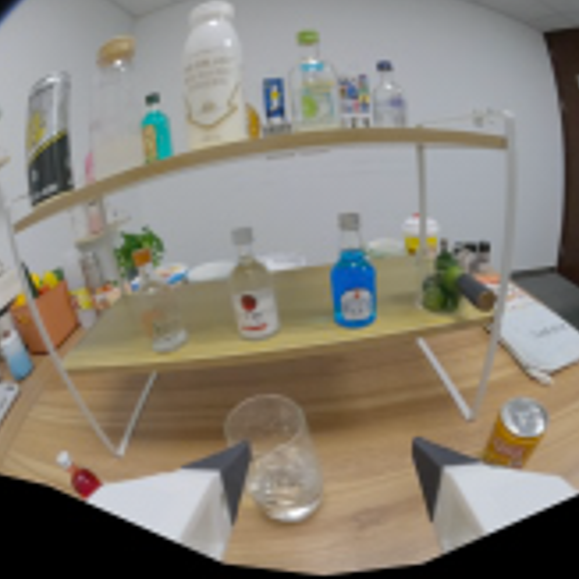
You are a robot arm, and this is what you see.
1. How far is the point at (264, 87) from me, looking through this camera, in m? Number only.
1.660
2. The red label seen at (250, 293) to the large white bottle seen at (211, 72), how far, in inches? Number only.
7.3
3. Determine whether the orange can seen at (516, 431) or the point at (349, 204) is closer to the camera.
orange can seen at (516, 431)
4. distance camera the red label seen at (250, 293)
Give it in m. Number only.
0.258
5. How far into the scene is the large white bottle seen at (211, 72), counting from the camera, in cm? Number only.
19.0
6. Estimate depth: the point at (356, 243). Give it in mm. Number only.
256
